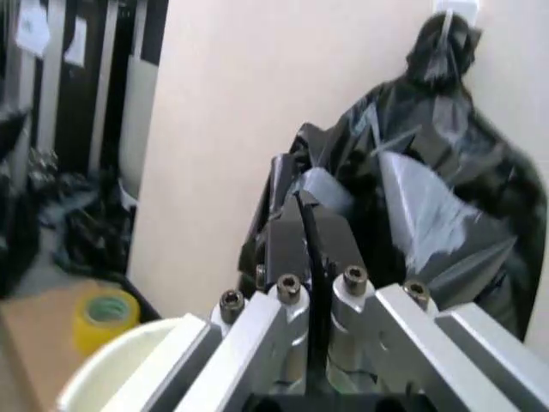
Of the spot at (86,261) and the spot at (73,336), which one is farther from the camera? -> the spot at (86,261)
Does the spot at (133,69) appear closer to the camera than the spot at (276,74) in this picture? -> no
I want to know how far the spot at (73,336) is from the spot at (276,74). -> about 56.1 cm
Between the spot at (133,69) and the spot at (86,261), what's the distance? -> about 55.1 cm
